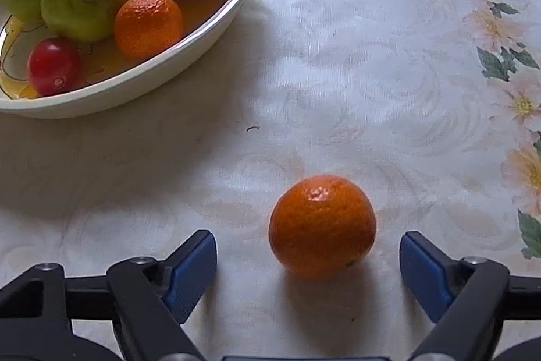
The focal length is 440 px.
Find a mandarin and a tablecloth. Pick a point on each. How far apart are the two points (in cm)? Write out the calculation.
Mandarin: pixel (323, 225), depth ≈ 13.7 cm
Tablecloth: pixel (358, 41), depth ≈ 22.8 cm
Difference across the image ≈ 8.2 cm
Depth difference = 22.8 - 13.7 = 9.1 cm
Total distance = √(difference across the image² + depth difference²) = √(8.2² + 9.1²) = 12.2 cm
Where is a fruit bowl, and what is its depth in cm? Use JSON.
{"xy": [206, 43], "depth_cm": 19.7}
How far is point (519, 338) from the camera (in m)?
0.125
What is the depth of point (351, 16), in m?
0.239
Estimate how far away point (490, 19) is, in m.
0.239
